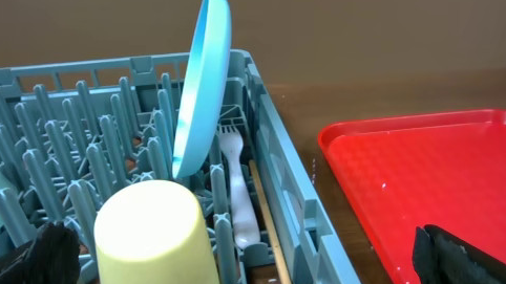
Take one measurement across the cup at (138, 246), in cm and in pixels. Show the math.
Physical span ≈ 6.1 cm
Endpoints: (96, 246), (210, 246)
Span in pixels = 210 - 96 = 114 px
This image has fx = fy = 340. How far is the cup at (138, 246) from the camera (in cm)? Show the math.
Distance from the camera = focal length * physical span / span in pixels = 340 * 6.1 / 114 = 18.2 cm
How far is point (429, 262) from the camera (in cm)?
8.8
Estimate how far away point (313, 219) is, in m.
0.218
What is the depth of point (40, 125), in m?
0.434
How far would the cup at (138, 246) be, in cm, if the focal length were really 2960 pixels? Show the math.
Distance from the camera = focal length * physical span / span in pixels = 2960 * 6.1 / 114 = 158.4 cm
